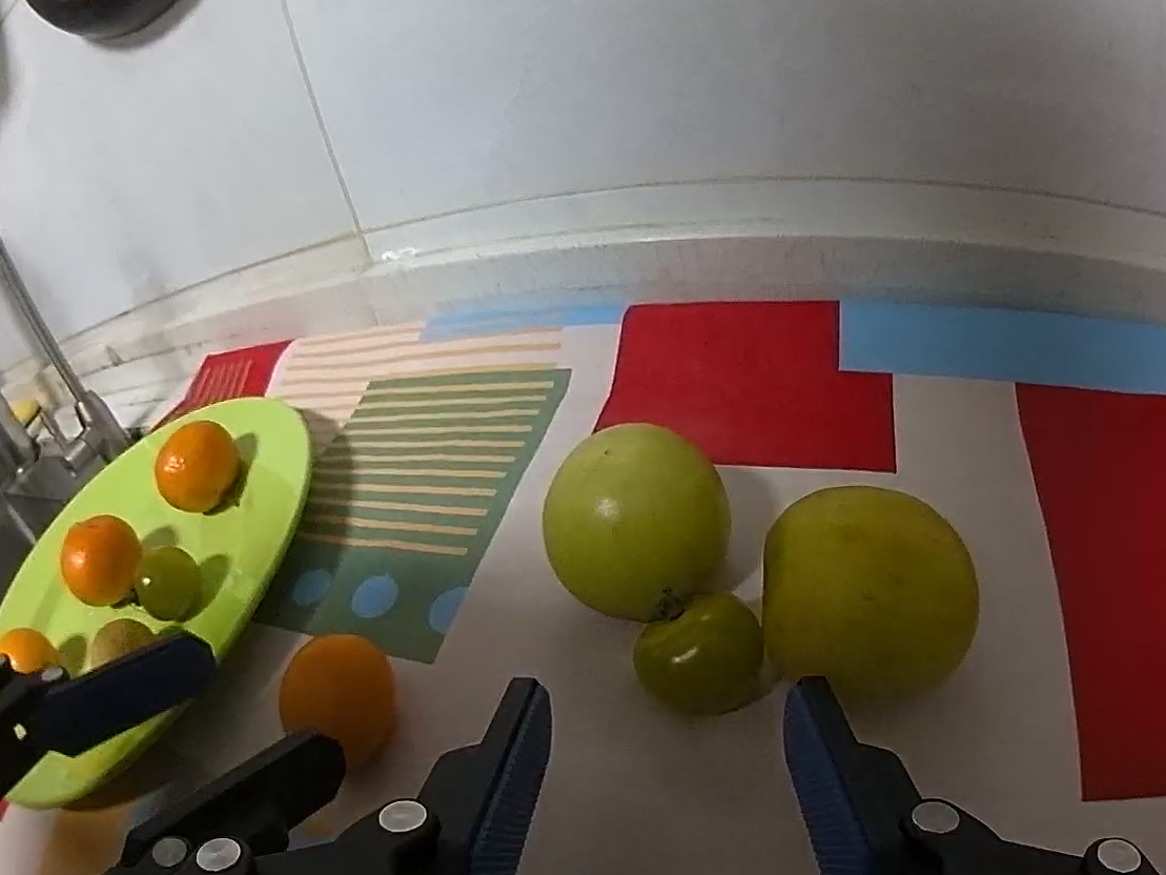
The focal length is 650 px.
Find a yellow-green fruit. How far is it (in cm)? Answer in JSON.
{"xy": [870, 585], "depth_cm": 11.9}
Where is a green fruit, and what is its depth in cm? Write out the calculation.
Location: (636, 519)
Opposite edges: (576, 598), (692, 444)
Span in the image = sqrt((692 - 576)^2 + (598 - 444)^2) = 193 px
Physical span: about 4.8 cm
Distance = focal length * physical span / span in the image = 650 * 4.8 / 193 = 16.2 cm
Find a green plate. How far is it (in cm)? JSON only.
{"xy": [239, 542], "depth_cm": 21.2}
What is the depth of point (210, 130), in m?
0.24
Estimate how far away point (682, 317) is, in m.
0.25
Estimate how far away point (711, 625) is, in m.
0.14
